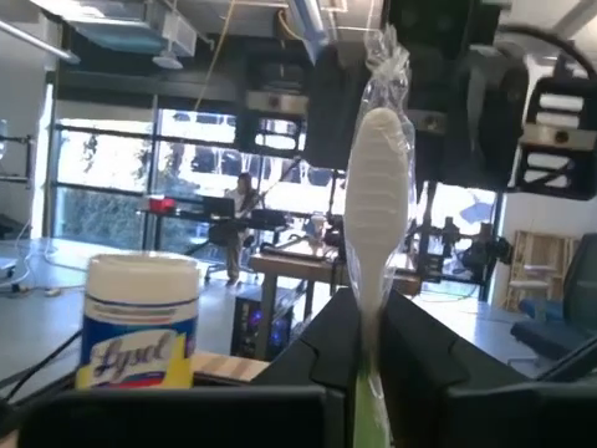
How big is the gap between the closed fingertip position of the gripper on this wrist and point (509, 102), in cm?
12.3

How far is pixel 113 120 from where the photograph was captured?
499.5 cm

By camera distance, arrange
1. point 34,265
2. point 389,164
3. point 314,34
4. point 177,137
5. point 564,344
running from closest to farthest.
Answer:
1. point 389,164
2. point 564,344
3. point 314,34
4. point 34,265
5. point 177,137

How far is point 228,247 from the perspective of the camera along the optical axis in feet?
13.279

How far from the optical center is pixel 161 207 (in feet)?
14.026

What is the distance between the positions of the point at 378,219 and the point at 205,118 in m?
4.972

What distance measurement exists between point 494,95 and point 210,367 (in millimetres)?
597

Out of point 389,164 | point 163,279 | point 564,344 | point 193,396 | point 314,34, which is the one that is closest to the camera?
point 193,396

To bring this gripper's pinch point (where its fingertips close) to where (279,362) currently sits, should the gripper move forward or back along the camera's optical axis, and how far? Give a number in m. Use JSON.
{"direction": "back", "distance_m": 0.043}

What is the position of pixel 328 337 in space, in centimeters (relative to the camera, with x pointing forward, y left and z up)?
(7.4, -0.6, -2.1)

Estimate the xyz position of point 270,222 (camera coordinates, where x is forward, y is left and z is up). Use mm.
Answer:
(3924, 260, 17)

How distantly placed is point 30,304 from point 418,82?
3.938 meters

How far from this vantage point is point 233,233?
3957 millimetres

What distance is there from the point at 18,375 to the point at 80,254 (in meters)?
2.815

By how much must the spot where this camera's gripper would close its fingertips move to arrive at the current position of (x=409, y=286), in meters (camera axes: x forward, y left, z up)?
(1.588, -0.461, -0.250)

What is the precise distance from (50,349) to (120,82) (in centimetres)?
344.4

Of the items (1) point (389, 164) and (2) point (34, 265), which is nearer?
(1) point (389, 164)

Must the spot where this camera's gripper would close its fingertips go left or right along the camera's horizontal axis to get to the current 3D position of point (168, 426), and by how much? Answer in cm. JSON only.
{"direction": "left", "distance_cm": 3.0}

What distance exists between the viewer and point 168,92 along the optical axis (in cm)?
486.1

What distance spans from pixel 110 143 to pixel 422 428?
551.0 cm

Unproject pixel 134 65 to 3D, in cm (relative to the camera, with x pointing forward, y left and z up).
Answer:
(492.1, 192.1, 187.4)

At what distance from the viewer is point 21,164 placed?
3.962 meters

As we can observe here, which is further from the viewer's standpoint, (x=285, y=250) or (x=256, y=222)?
(x=256, y=222)

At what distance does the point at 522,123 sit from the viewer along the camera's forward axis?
7.29 inches

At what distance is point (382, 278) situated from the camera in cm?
8.7

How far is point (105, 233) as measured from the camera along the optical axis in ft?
16.498

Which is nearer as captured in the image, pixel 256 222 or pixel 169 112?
pixel 256 222
